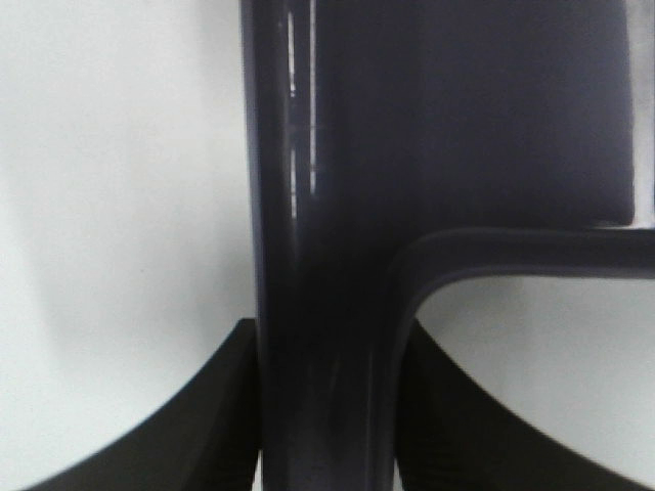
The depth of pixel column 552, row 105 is 0.113 m.
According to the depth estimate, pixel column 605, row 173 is 0.117 m from the camera.
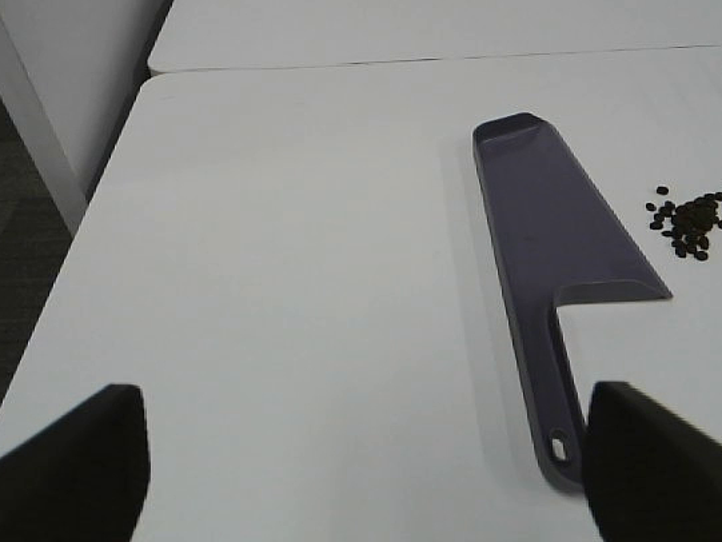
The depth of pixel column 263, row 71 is 0.683 m.
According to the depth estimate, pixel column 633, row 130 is 0.588 m from the camera.
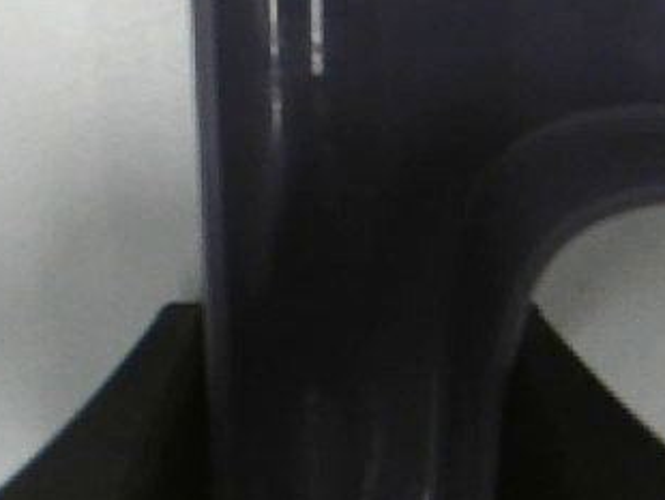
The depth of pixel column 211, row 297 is 0.135 m.
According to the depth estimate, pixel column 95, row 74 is 0.118 m from the camera.
